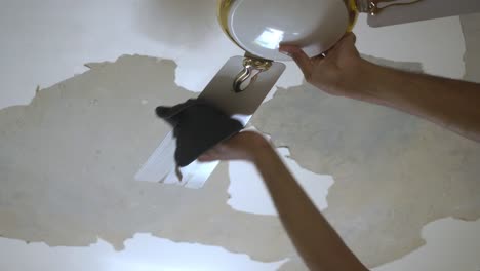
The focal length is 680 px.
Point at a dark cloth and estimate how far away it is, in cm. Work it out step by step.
Position in the image: (197, 128)
Edges: (157, 115), (242, 127)
Size in the image = √((242 - 157)² + (127 - 115)²) = 86 px
Actual size ≈ 19.0 cm
Distance from the camera = focal length · actual size / size in the image = 680 · 19.0 / 86 = 150.2 cm
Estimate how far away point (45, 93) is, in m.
1.825
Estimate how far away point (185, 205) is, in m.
2.196
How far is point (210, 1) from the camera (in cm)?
162.2
